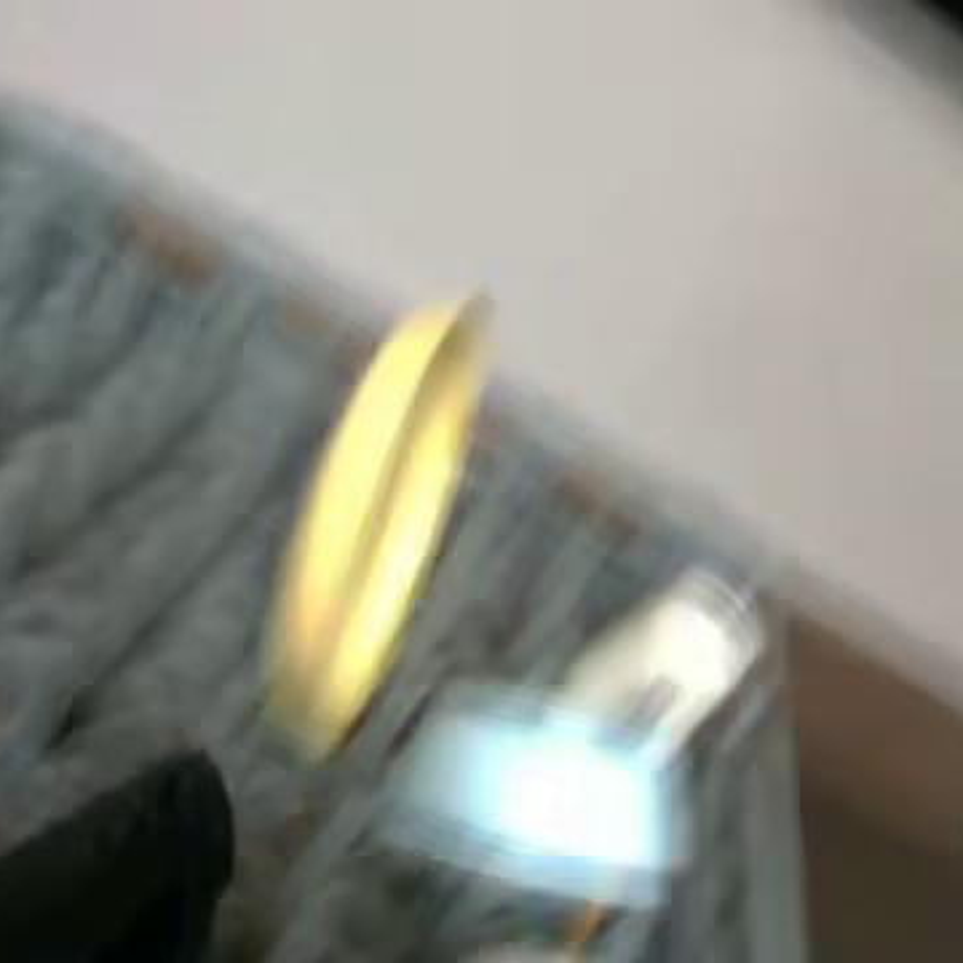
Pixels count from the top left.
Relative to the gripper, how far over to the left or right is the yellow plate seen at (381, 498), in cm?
6.5cm left
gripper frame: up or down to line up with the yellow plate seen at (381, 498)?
Down
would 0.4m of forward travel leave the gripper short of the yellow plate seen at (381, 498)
No
